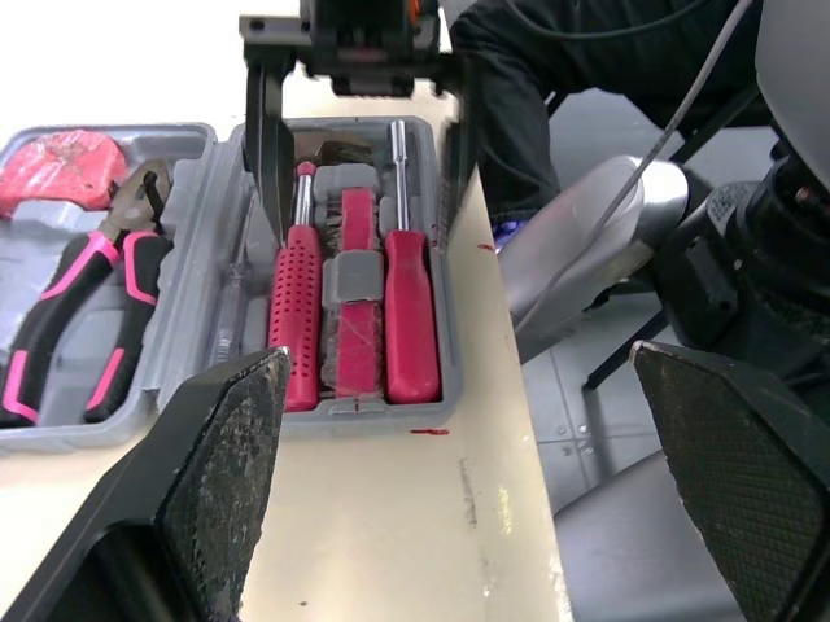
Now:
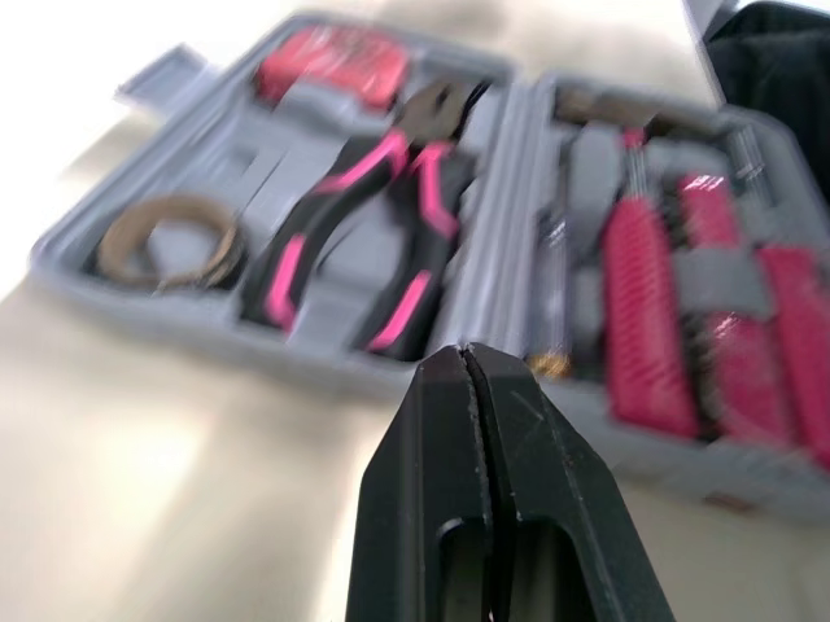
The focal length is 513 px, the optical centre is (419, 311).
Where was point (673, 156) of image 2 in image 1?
[338, 173]
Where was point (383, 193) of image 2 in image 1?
[109, 280]
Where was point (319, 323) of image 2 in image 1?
[63, 400]
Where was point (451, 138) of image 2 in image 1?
[153, 219]
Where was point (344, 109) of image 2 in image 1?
[65, 214]
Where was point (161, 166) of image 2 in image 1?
out of view
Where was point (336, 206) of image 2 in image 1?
[57, 311]
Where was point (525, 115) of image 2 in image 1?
[215, 176]
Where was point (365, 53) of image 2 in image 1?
[77, 159]
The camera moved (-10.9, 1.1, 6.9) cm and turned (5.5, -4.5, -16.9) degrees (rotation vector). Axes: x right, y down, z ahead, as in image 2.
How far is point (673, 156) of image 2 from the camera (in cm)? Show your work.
Same point in image 1: (338, 173)
Lens distortion: small
Corrected for the turn = (338, 173) rotated by (-5.5, 4.5, 16.9) degrees = (415, 214)
Disparity in x = 415 - 673 = -258 px
Pixels from centre = 415 - 419 = -4 px
Depth = (focal length * move right - pixels from centre * move ahead) / disparity = (513 * (-10.9) - (-4) * 6.9) / (-258) = (-5591.7 - (-27.6)) / (-258) = -5564.1 / (-258) = 21.6 cm
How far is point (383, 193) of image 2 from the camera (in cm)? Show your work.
Same point in image 1: (109, 280)
Lens distortion: small
Corrected for the turn = (109, 280) rotated by (-5.5, 4.5, 16.9) degrees = (178, 250)
Disparity in x = 178 - 383 = -205 px
Pixels from centre = 178 - 419 = -241 px
Depth = (focal length * move right - pixels from centre * move ahead) / disparity = (513 * (-10.9) - (-241) * 6.9) / (-205) = (-5591.7 - (-1662.9)) / (-205) = -3928.8 / (-205) = 19.2 cm
